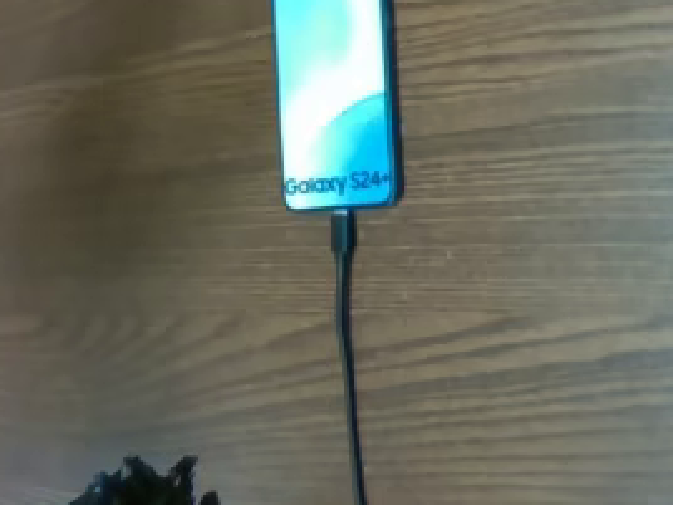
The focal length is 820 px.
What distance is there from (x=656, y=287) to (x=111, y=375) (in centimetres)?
37.2

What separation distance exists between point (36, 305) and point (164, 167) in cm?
16.5

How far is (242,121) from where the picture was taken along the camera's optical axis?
0.485 meters

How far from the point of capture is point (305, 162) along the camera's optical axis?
17.56 inches

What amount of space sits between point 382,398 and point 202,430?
0.456 ft

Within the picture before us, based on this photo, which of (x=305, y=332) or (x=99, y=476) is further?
(x=99, y=476)

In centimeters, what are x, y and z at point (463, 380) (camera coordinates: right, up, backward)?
(6.3, -6.3, -40.2)

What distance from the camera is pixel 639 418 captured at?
1.135 feet

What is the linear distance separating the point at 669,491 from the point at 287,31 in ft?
0.993

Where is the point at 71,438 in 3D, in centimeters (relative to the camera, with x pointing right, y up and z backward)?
(-17.6, -12.6, -60.1)

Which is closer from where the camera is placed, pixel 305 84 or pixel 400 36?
pixel 400 36

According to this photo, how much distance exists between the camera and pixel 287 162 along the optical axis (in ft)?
1.490

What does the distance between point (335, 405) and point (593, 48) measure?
0.233 meters

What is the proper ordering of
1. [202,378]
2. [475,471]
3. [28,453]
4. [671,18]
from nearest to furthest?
[671,18] < [475,471] < [202,378] < [28,453]

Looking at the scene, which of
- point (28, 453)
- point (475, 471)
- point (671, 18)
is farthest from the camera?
point (28, 453)

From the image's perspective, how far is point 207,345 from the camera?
513 millimetres

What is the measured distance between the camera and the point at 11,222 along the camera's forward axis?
63.4 cm

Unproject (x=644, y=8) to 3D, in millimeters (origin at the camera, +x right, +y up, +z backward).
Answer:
(133, 106, -332)

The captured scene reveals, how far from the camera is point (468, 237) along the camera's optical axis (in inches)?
15.57

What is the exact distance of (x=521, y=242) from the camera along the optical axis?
378mm

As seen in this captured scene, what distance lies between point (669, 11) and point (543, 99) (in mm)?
68

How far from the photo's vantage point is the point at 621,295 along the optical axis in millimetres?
347
